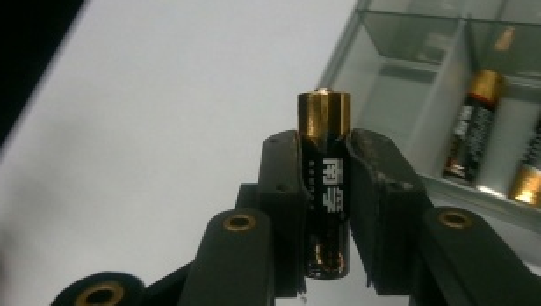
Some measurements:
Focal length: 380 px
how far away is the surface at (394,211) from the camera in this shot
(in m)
0.076 m.

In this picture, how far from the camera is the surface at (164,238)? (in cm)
24.3 cm, roughly.

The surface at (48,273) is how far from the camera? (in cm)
29.5 cm from the camera.

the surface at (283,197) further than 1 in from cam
Yes

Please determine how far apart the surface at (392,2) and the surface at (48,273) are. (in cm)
~30.3 cm

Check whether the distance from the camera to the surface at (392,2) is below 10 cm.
No

